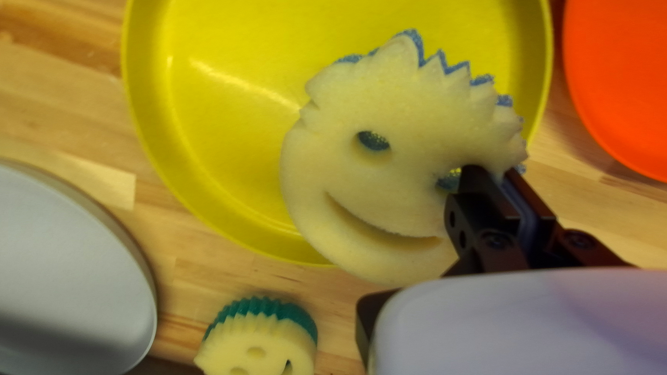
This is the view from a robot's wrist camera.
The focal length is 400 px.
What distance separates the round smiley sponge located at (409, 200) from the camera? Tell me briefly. Close to 15.9 centimeters.
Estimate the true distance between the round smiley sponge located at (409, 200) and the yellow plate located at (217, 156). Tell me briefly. Around 17.0 centimeters.
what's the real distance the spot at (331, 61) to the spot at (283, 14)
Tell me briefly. About 3.9 centimeters, straight-line.
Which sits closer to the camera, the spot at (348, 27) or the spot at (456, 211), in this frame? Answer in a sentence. The spot at (456, 211) is closer.
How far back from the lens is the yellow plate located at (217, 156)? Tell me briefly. 28.2 centimeters or so.
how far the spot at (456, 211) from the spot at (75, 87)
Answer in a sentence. They're about 26.5 centimeters apart.
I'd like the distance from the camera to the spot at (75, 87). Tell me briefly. 26.7 centimeters from the camera.
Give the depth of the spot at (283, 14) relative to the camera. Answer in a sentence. The camera is 23.5 centimeters from the spot at (283, 14).
